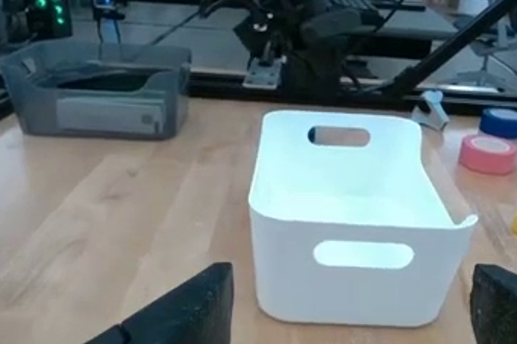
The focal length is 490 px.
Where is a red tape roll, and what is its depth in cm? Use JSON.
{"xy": [488, 152], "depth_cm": 55.2}
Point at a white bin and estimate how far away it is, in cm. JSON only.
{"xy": [378, 273], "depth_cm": 29.7}
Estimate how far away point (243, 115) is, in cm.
67.6
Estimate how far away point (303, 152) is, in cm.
45.9
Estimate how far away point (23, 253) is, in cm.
37.1
